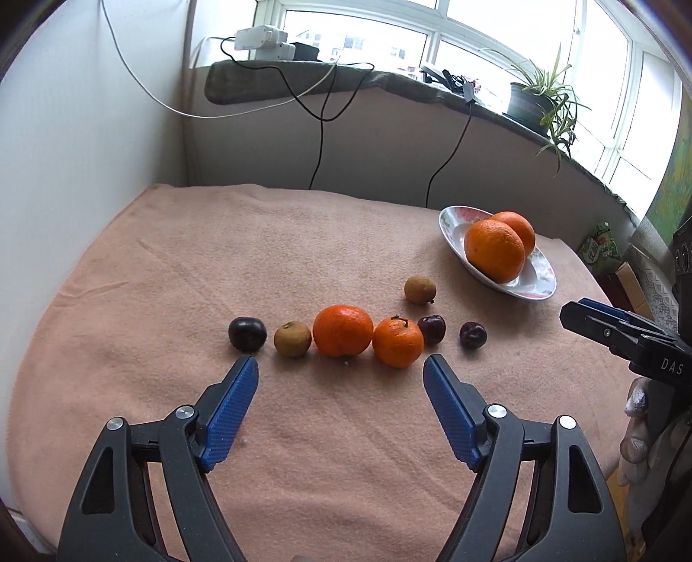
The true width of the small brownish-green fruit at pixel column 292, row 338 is 0.026m.
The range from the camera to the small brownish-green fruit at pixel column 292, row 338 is 0.170m.
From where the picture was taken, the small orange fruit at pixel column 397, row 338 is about 0.171m away.
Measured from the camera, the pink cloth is 0.130m away.
